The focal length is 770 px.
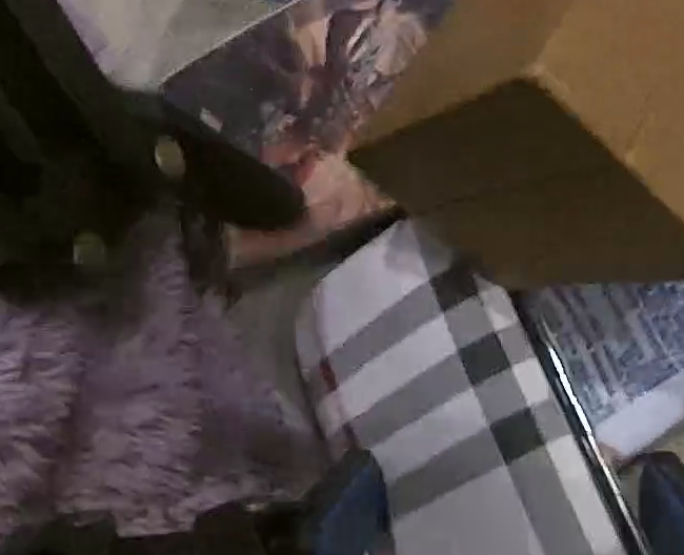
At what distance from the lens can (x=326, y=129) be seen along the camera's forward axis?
15.2 cm

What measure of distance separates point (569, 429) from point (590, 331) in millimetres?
18

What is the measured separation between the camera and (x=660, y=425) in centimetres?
12.3

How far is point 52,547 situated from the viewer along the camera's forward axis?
84 millimetres

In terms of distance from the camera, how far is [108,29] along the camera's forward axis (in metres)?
0.21

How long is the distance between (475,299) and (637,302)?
0.089ft

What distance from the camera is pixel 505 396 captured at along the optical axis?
12.6 cm

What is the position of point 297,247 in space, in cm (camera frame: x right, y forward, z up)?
(-0.9, 15.9, 0.6)

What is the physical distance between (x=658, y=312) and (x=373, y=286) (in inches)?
1.98

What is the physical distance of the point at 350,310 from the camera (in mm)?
145

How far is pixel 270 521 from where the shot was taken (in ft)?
0.32

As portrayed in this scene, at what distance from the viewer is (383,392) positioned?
137 mm

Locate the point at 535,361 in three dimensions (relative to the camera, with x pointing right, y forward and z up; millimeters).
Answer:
(31, 125, -14)

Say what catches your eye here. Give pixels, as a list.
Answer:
- brown box (602,79)
